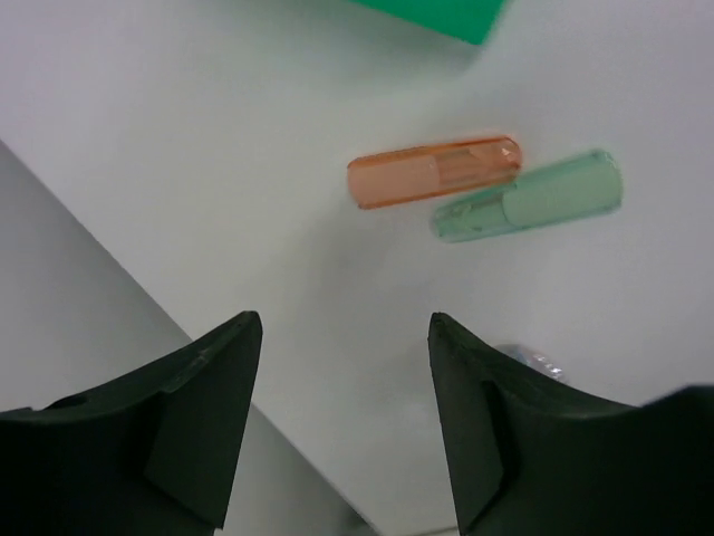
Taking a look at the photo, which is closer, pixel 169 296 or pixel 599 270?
pixel 599 270

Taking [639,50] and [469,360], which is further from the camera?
[639,50]

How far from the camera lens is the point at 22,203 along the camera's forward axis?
386mm

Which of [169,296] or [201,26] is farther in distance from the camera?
[169,296]

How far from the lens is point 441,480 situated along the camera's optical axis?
31.3 cm

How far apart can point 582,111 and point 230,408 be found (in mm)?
180

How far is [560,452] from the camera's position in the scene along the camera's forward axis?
0.167ft

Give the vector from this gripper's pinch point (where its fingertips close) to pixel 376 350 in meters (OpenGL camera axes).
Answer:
(0.017, -0.033, -0.132)

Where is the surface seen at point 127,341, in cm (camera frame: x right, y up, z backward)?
(-20.9, -6.0, -38.9)

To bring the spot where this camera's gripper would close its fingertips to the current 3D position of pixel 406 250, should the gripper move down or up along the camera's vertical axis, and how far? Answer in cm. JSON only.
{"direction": "up", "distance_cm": 2.9}

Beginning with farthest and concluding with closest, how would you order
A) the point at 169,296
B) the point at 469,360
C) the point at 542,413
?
the point at 169,296
the point at 469,360
the point at 542,413

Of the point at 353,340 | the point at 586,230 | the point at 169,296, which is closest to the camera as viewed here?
the point at 586,230

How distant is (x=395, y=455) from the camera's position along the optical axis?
319mm

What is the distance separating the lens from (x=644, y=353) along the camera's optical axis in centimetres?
21.8

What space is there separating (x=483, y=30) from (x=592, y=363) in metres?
0.17

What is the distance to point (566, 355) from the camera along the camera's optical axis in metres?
0.23

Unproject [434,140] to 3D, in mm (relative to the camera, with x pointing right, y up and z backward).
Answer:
(36, 65, -211)

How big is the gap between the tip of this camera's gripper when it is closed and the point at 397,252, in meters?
0.10

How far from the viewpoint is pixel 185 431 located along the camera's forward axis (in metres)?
0.09

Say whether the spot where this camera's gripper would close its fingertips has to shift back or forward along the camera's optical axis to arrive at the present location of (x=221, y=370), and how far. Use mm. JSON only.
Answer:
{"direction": "back", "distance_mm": 38}

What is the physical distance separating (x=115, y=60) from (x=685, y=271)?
328 millimetres

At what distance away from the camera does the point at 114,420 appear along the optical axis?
65 millimetres

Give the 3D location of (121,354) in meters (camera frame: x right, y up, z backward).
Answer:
(-0.211, -0.071, -0.381)

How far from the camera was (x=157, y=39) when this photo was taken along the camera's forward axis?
0.24 m

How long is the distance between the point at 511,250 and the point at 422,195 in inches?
2.09

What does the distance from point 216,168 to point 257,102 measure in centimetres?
5.2

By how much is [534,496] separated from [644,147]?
0.567 feet
